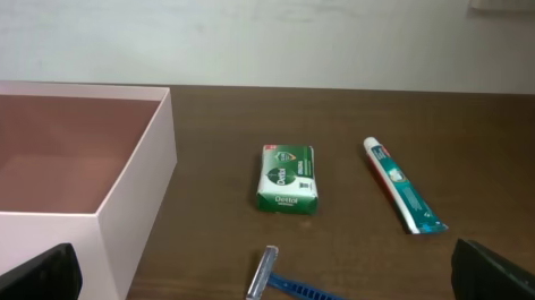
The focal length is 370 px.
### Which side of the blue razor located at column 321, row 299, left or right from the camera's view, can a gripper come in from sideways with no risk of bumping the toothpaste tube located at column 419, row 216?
Left.

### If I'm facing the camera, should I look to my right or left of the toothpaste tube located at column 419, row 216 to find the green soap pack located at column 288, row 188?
Right.

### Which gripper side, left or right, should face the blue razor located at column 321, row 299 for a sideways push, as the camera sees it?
Right.

